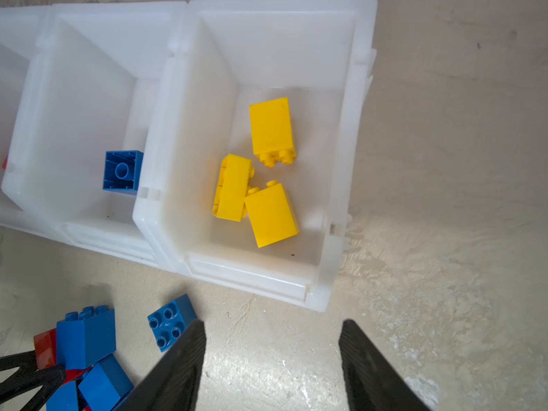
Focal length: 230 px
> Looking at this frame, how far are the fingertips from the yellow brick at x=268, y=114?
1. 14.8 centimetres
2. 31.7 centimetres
1.
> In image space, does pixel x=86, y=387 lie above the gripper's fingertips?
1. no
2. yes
1.
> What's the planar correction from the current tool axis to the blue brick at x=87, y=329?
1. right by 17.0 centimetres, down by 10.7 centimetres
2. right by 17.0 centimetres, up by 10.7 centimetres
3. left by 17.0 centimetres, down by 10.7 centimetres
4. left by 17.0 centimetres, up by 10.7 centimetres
3.
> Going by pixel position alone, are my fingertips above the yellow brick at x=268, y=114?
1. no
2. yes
1.
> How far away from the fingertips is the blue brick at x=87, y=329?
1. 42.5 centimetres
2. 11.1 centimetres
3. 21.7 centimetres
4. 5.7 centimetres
3.
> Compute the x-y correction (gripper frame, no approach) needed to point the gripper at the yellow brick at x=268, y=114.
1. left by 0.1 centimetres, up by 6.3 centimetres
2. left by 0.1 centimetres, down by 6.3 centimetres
1.
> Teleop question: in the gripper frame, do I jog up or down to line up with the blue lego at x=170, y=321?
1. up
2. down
2.
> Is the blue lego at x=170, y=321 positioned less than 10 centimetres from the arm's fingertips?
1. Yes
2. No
2.
